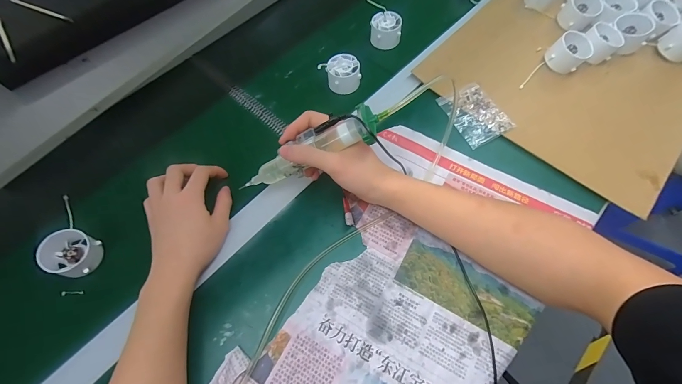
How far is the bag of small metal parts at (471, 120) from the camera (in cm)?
45.4
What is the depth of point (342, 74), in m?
0.46
